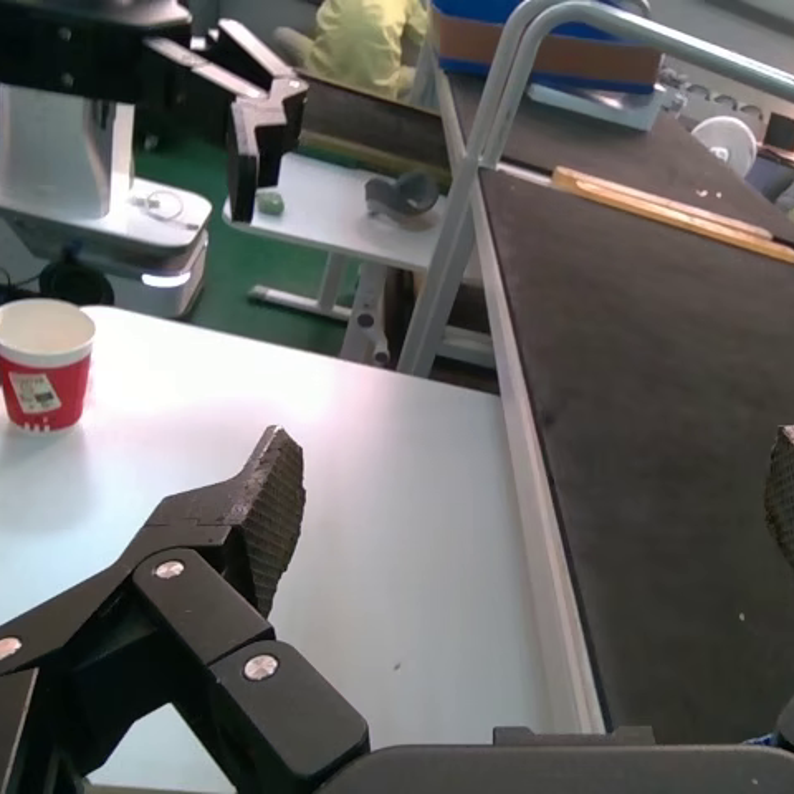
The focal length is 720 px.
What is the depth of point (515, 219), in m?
0.91
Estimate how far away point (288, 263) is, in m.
2.74
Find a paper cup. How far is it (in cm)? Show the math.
Pixel: (38, 330)
Edge pixels: (34, 300), (65, 429)
Size in pixels = √((65 − 34)² + (429 − 300)²) = 133 px
Real size ≈ 12.1 cm
Depth = focal length × real size ÷ size in pixels = 720 × 12.1 ÷ 133 = 65.5 cm
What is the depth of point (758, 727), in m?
0.38
